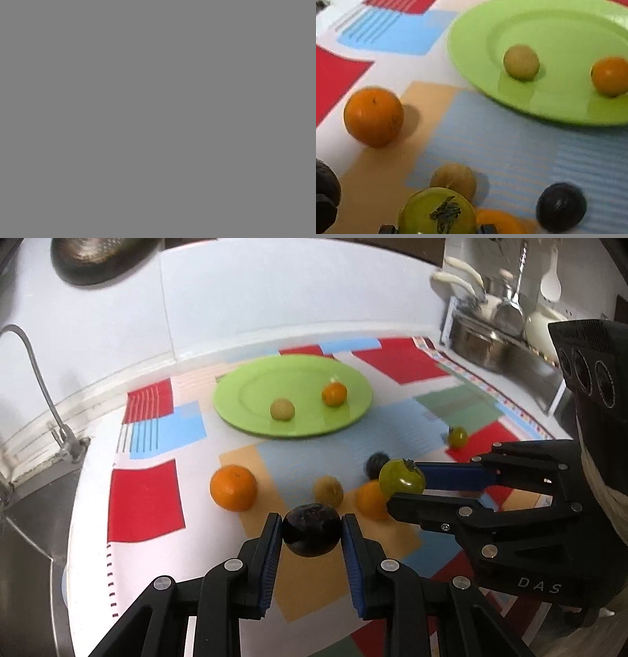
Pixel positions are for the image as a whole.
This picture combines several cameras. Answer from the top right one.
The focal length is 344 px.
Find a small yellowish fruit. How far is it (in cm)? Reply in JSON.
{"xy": [520, 62], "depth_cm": 24.8}
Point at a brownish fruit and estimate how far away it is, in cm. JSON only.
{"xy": [452, 177], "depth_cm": 17.9}
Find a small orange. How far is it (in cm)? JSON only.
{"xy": [612, 75], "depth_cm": 22.1}
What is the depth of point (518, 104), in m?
0.222
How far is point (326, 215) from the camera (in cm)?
12.6
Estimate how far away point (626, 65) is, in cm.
22.0
